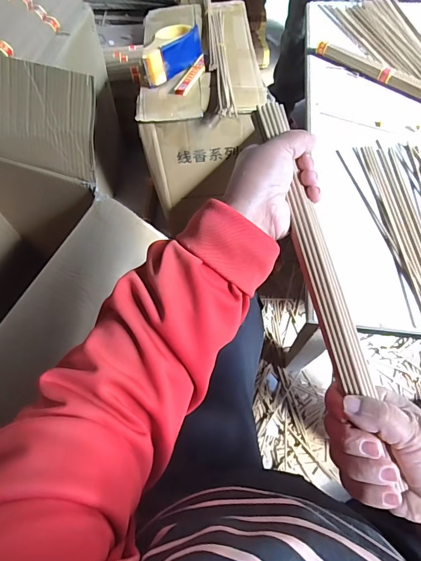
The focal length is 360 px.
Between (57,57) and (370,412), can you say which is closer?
(370,412)

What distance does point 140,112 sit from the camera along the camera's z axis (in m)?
0.70

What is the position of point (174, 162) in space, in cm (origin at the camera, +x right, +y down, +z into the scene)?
(-8.0, -26.2, 79.8)

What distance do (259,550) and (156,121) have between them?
70.7cm

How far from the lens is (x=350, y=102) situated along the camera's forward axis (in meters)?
0.64

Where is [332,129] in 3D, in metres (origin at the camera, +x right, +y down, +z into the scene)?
(0.204, -0.253, 0.601)

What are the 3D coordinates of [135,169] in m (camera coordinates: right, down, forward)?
(-0.243, -0.359, 1.163)

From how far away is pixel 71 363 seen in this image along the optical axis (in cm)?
26.5

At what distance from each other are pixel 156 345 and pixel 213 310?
47 mm

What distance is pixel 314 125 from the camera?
609 mm

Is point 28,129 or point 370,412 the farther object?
point 28,129

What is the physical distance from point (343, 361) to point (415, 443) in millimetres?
68

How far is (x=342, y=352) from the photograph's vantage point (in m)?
0.27

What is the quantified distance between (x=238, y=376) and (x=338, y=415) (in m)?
0.18

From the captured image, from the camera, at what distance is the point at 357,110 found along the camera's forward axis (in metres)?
0.62

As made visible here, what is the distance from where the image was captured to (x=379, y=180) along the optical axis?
0.54 metres

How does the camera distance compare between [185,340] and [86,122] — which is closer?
[185,340]

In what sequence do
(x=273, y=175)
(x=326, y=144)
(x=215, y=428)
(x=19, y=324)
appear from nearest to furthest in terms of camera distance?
(x=273, y=175), (x=215, y=428), (x=19, y=324), (x=326, y=144)

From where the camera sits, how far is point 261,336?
0.50 m

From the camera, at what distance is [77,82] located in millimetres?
510

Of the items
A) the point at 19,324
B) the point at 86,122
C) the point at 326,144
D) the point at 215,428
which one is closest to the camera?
the point at 215,428

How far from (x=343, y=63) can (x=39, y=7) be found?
63.2cm

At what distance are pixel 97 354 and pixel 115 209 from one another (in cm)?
36.8
